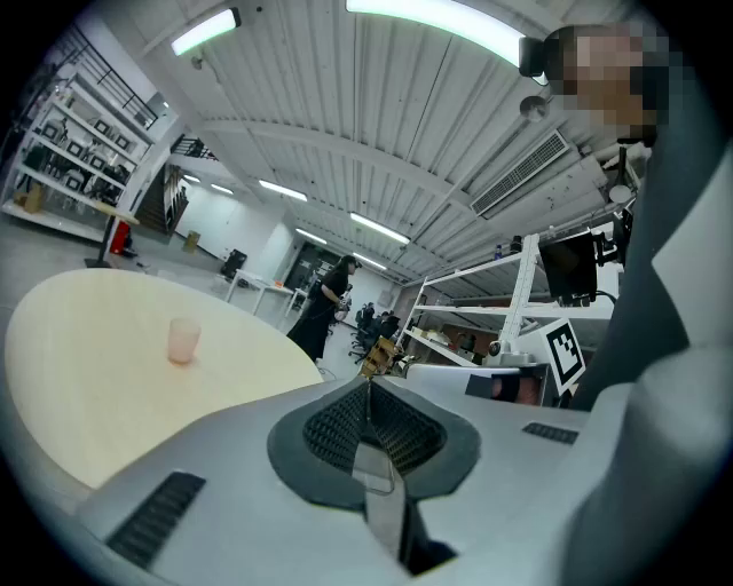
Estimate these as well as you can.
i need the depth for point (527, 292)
0.84 meters
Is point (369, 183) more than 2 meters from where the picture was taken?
Yes
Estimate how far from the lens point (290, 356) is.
0.68 meters
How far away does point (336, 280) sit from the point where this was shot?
1.91 meters
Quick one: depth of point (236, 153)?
2.69 meters
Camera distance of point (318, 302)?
1.90 meters
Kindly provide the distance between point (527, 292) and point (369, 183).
2.72 meters
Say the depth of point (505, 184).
1.24 meters
